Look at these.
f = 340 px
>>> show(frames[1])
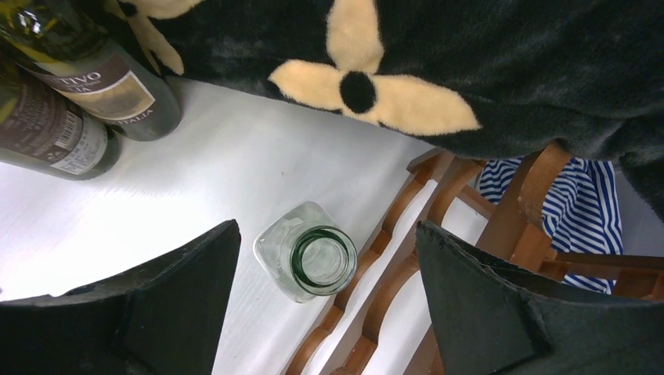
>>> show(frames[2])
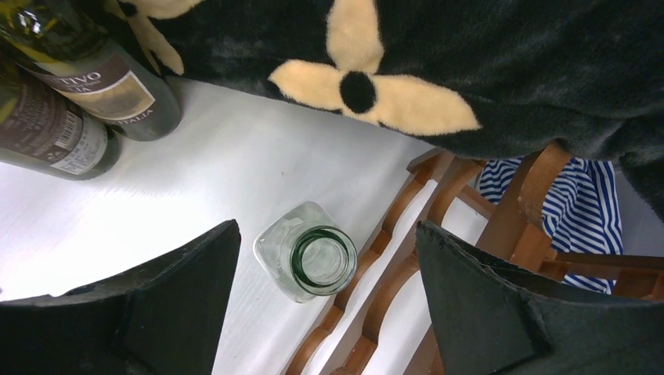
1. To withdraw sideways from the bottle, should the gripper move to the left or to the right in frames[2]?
Right.
